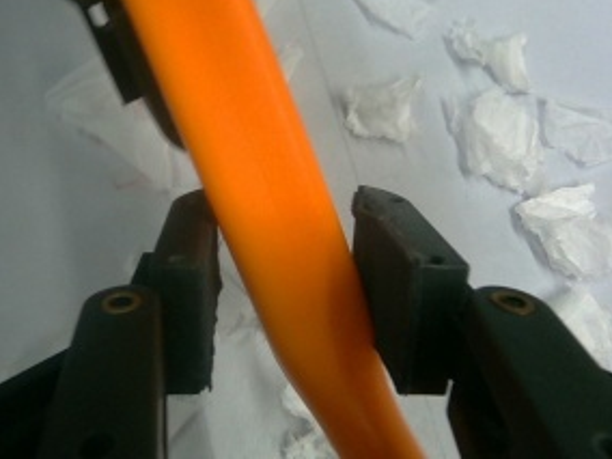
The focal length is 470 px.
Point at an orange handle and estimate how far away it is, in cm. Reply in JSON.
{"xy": [197, 22], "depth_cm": 8.1}
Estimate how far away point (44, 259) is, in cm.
18.6
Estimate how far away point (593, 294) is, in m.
0.22
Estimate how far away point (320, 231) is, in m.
0.09
